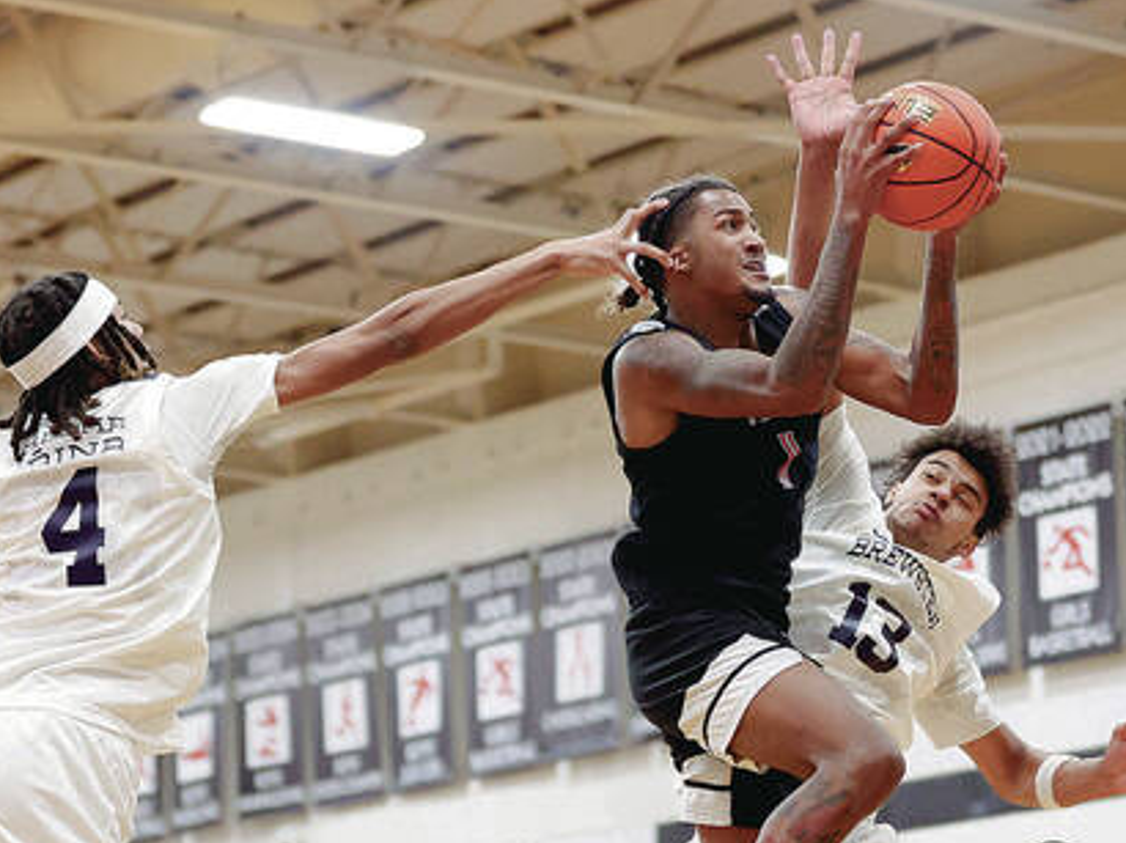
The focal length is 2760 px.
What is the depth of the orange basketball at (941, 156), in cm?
599.2
